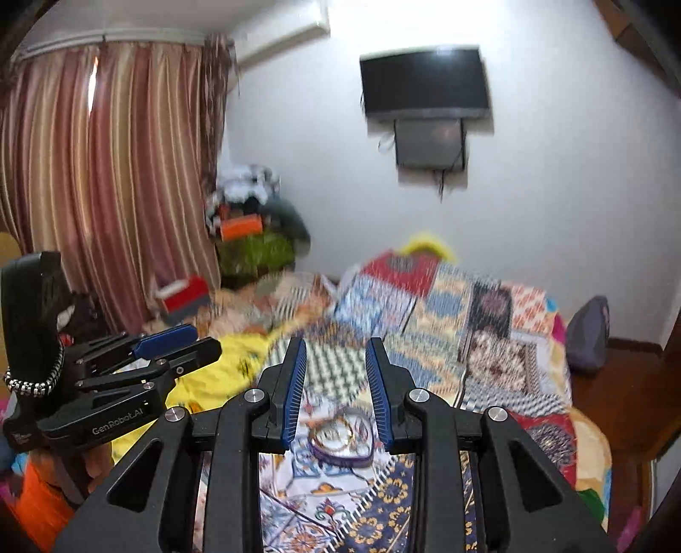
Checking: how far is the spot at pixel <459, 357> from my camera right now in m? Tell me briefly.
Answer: Roughly 0.58 m from the viewpoint.
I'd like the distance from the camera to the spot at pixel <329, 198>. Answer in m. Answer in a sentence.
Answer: The camera is 1.76 m from the spot at pixel <329, 198>.
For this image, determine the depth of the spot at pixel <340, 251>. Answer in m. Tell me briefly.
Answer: Around 1.89 m.
